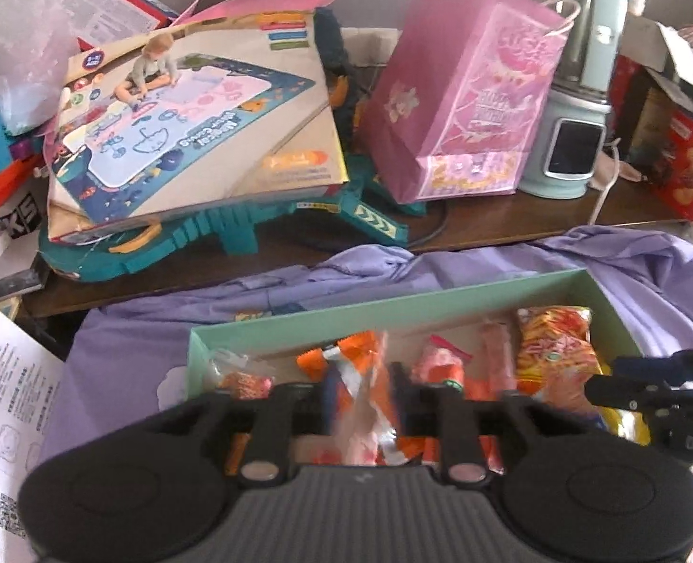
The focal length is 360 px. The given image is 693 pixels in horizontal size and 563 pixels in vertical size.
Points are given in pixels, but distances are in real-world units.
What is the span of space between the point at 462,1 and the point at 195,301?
382 mm

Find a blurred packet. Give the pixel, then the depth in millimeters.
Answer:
(367, 407), 248 millimeters

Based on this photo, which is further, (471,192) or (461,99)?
(471,192)

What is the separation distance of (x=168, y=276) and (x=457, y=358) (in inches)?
12.25

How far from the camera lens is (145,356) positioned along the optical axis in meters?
0.300

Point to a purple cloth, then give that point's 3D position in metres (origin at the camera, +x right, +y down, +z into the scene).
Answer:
(131, 350), at (-0.217, 0.069, 0.304)

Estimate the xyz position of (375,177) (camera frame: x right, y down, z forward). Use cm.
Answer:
(3.4, -12.6, 41.5)

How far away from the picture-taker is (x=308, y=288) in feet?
1.086

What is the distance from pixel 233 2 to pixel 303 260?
0.451 meters

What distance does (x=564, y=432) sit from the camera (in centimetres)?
7.0

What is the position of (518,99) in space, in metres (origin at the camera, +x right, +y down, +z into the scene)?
(0.186, -0.201, 0.317)

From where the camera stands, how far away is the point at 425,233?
406mm

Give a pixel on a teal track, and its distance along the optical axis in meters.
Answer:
[239,238], 0.364 meters

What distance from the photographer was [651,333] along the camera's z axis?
0.993ft

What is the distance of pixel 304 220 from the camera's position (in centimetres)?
40.9

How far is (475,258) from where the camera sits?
37.8cm

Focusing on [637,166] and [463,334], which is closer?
[463,334]

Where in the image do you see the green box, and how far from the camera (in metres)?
[383,306], 0.275 metres

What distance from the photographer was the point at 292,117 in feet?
1.042

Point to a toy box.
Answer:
(193,121)

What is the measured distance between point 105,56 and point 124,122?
114 millimetres

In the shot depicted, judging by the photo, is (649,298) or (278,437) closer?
(278,437)

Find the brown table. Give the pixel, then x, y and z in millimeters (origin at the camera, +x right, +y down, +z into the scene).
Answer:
(501, 217), at (208, -87, 437)
